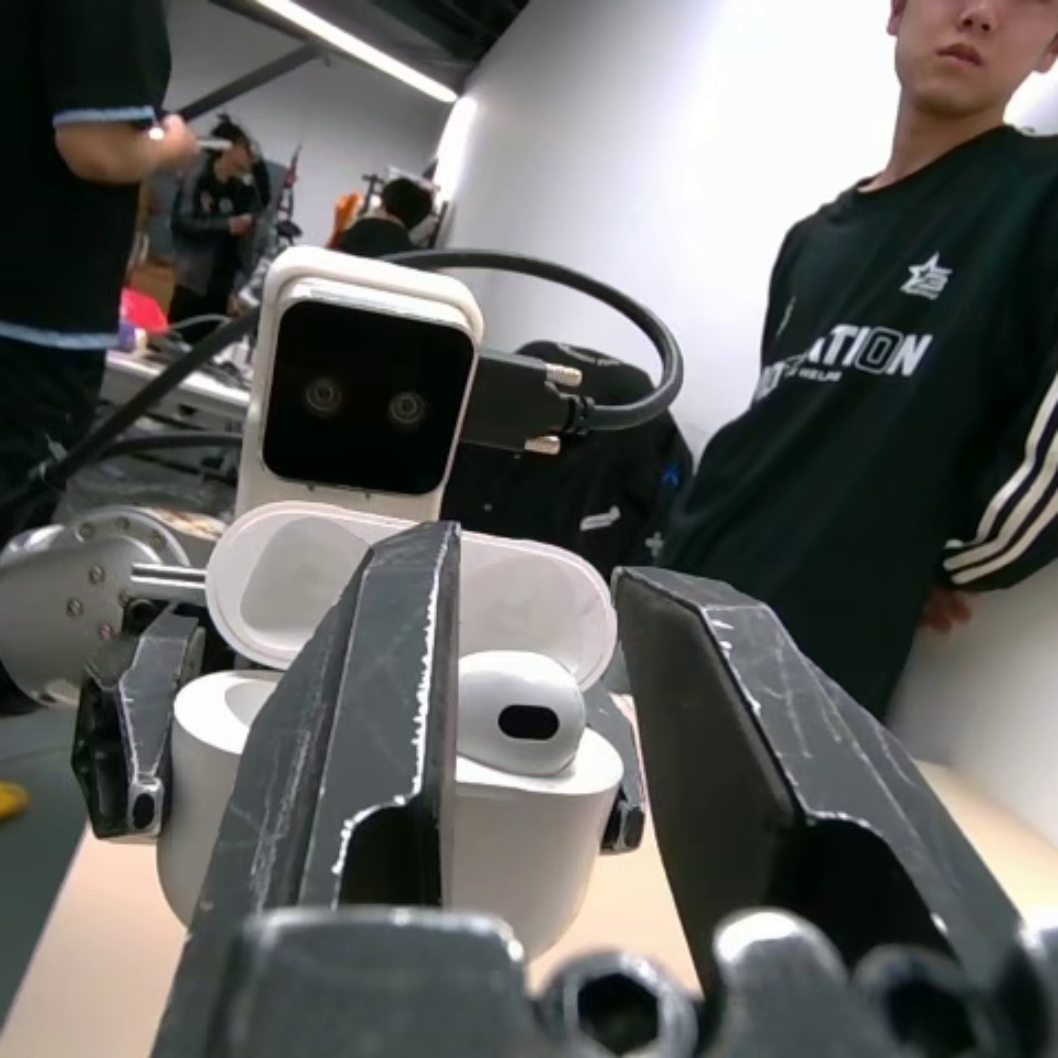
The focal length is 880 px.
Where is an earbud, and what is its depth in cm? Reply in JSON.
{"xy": [521, 713], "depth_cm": 11.4}
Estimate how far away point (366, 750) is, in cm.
6.1
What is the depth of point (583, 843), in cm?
11.6
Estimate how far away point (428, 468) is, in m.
0.194
